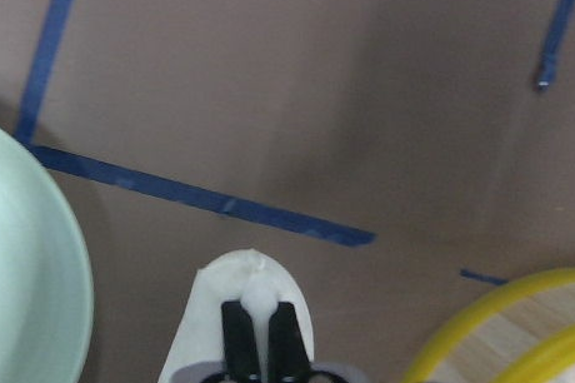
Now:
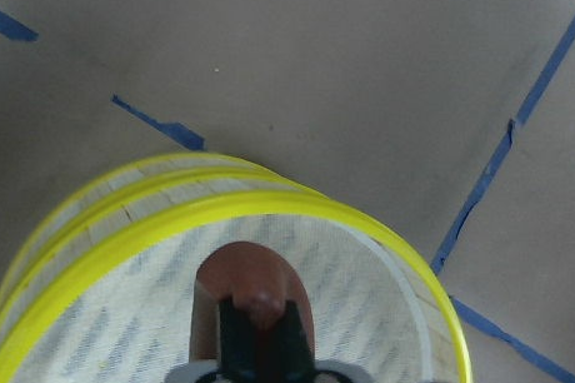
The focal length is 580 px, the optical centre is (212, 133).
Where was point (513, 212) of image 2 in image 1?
out of view
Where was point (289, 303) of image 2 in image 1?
on the gripper
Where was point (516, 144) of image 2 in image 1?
out of view
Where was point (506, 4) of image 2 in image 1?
out of view
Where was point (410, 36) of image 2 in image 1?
out of view
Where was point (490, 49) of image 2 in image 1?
out of view
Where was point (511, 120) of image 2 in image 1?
out of view
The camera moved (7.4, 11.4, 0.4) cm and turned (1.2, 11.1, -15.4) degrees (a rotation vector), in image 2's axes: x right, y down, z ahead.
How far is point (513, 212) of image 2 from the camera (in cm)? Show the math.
Same point in image 1: out of view, so can't triangulate
Depth ≈ 41.4 cm
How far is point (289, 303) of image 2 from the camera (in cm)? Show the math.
Same point in image 1: it moves with the camera, so can't triangulate
Depth ≈ 15.5 cm
